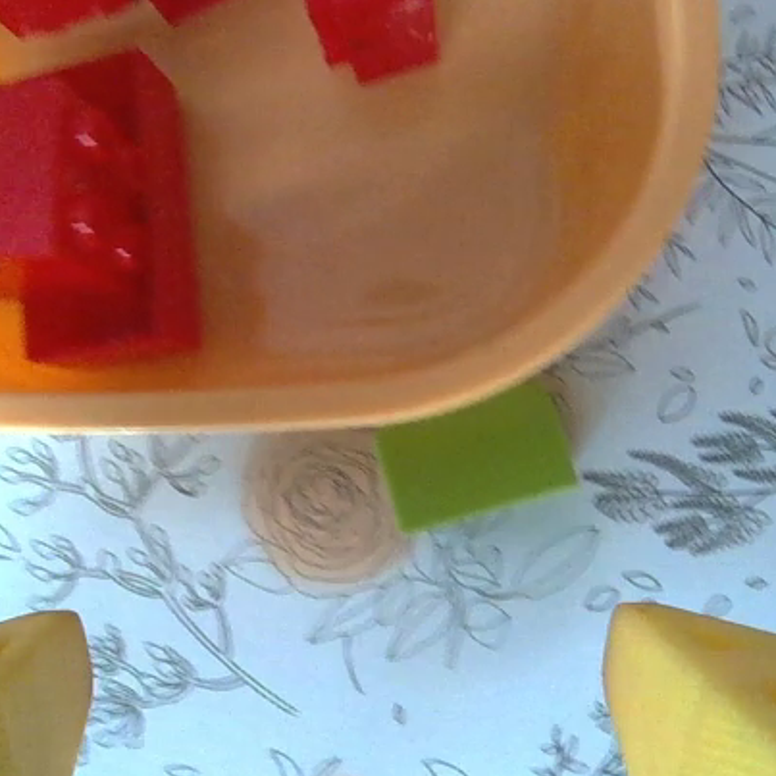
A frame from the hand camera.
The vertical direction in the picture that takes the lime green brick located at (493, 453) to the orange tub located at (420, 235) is up.
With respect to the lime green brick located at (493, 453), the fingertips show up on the left side of the frame.
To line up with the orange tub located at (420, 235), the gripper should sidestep right.
